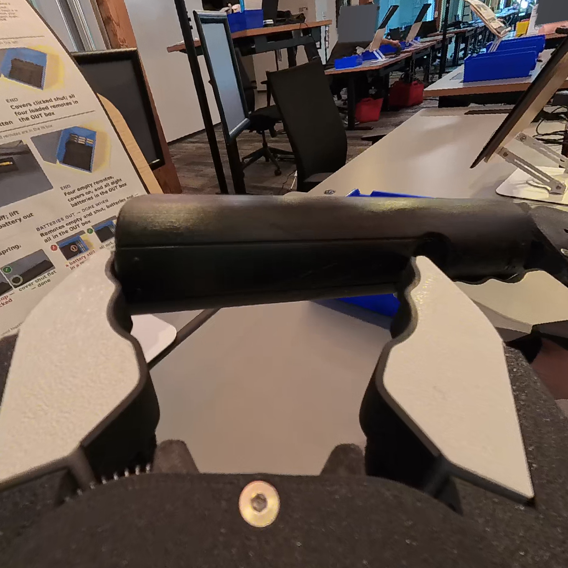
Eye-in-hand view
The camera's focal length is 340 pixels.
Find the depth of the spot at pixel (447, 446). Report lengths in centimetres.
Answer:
6.5 centimetres
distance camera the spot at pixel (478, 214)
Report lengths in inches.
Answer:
5.8 inches
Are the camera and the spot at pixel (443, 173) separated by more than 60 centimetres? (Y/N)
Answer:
Y
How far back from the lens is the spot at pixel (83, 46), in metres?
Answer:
3.539 metres
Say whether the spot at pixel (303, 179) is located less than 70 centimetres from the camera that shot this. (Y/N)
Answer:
N
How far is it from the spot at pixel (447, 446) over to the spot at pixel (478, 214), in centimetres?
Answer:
11.3 centimetres
